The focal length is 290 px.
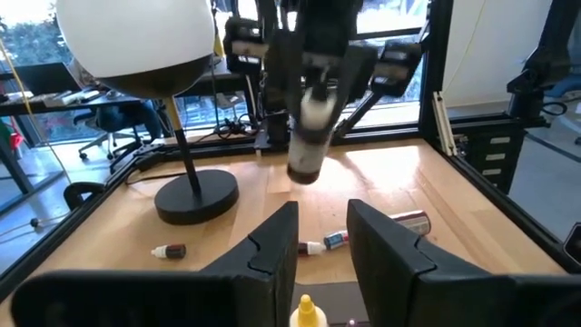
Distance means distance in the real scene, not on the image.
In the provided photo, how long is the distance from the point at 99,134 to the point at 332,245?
396.5 centimetres

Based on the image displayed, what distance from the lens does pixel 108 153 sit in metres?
3.301

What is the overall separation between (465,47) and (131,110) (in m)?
3.361

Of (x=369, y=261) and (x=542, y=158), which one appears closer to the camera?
(x=369, y=261)

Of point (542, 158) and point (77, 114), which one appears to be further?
point (77, 114)

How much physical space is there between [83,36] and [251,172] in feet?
1.277

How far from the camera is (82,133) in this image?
11.525ft

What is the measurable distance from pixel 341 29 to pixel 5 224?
310.0 centimetres

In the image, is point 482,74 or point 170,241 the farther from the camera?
point 482,74

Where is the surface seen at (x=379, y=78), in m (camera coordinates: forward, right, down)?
(0.274, 0.081, -0.082)

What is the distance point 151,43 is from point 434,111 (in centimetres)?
61.2

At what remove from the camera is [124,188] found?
654 mm

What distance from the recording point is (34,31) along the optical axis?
286.3 cm

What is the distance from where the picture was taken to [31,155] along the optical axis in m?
3.498

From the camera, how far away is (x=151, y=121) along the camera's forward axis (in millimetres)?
2456

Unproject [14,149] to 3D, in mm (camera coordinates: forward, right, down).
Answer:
(3378, -3226, -199)

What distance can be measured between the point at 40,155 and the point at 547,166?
16.960ft

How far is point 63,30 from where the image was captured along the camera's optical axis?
0.362m

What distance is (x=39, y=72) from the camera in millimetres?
1995

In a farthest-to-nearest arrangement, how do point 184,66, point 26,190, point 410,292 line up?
1. point 26,190
2. point 184,66
3. point 410,292

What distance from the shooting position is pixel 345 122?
0.733 m

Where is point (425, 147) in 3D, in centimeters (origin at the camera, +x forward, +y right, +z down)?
(69.7, 31.6, -4.5)

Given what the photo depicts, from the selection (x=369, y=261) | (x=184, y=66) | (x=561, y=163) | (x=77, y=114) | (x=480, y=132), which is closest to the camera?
(x=369, y=261)
